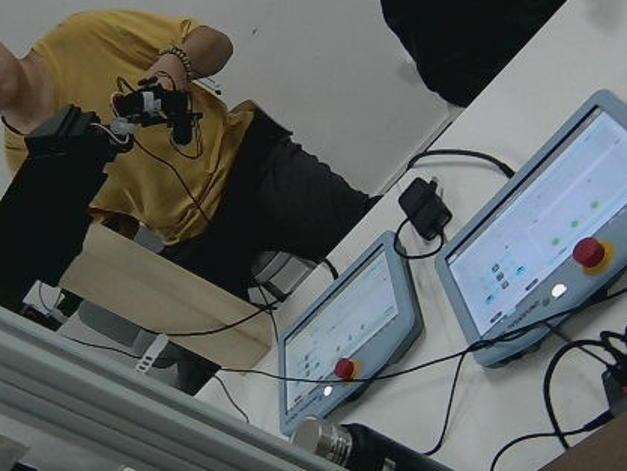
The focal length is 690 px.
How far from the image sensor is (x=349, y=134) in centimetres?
252.8

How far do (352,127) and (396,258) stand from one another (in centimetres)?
153.6

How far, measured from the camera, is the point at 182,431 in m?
0.47

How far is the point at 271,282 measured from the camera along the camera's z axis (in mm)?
1723

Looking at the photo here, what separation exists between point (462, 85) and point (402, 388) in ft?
2.23

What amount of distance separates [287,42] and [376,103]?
0.38 metres

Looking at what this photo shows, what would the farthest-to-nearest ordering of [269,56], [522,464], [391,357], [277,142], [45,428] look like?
[269,56] > [277,142] > [391,357] > [522,464] > [45,428]

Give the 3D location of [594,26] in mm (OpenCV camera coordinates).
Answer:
(379, -283, 971)

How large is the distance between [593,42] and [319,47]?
1471 mm

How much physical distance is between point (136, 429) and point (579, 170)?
1.906 ft

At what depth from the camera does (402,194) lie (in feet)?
3.71

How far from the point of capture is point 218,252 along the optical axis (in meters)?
1.62

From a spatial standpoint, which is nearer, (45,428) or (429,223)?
(45,428)

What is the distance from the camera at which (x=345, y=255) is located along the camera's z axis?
4.015ft

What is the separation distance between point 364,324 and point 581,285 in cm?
36.6

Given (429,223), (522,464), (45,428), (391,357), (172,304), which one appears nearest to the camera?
(45,428)

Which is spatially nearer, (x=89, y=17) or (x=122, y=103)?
(x=122, y=103)

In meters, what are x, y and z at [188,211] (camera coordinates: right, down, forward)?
(-0.290, -0.056, 1.598)

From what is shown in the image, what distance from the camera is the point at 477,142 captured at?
42.18 inches

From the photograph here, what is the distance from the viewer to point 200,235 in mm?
1622

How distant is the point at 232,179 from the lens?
1565 millimetres

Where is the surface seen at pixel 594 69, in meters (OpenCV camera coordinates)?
(0.362, -0.214, 0.927)

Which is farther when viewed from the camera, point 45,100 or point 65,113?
point 45,100
